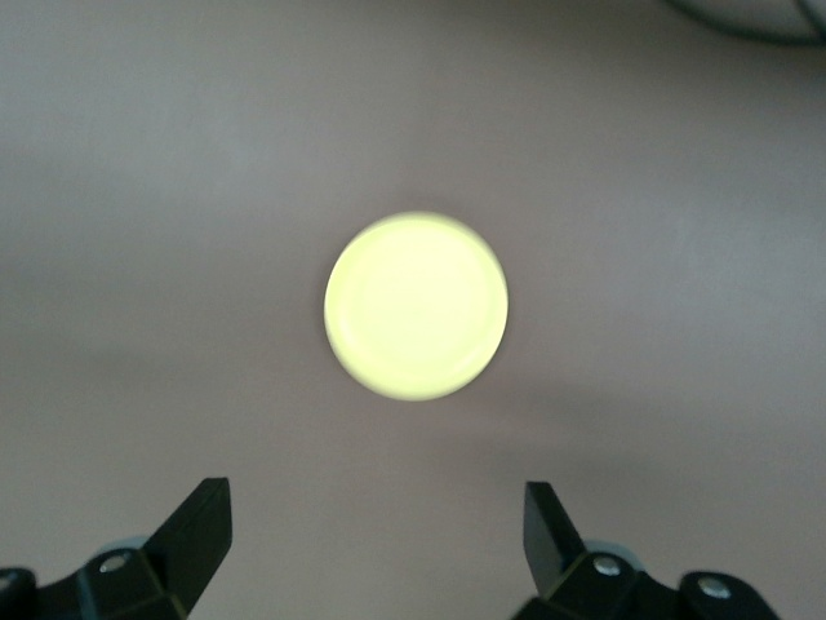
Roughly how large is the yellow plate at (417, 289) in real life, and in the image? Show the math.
True size ~ 19.4 cm
Edges: (415, 212), (415, 399)
Size in pixels = 399 - 212 = 187 px
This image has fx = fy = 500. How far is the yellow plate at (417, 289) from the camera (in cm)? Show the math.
Depth = focal length * true size / size in pixels = 500 * 19.4 / 187 = 51.9 cm
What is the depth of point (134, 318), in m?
0.522
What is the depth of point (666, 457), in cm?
55.0
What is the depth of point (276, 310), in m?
0.524
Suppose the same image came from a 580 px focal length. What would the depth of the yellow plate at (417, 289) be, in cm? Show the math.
Depth = focal length * true size / size in pixels = 580 * 19.4 / 187 = 60.2 cm
